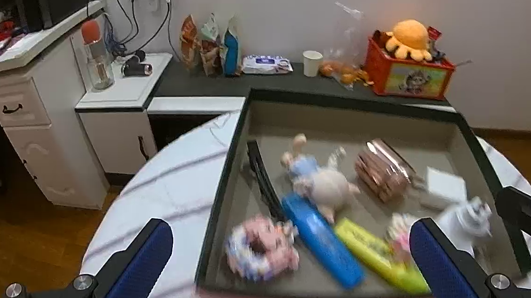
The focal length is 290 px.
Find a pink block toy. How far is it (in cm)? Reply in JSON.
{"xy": [261, 248], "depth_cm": 22.0}
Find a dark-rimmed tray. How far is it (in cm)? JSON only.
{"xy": [221, 195], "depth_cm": 23.2}
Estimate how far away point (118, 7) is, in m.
0.97
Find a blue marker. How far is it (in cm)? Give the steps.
Location: (323, 243)
Opposite edges: (308, 250), (333, 231)
Size in pixels = sqrt((333 - 308)^2 + (250 - 231)^2) = 31 px
Actual size: about 2.7 cm
Depth = focal length * actual size / size in pixels = 290 * 2.7 / 31 = 25.3 cm
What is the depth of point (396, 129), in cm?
35.4
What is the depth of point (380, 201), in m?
0.29
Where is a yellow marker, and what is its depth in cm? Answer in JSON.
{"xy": [379, 255], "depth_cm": 22.4}
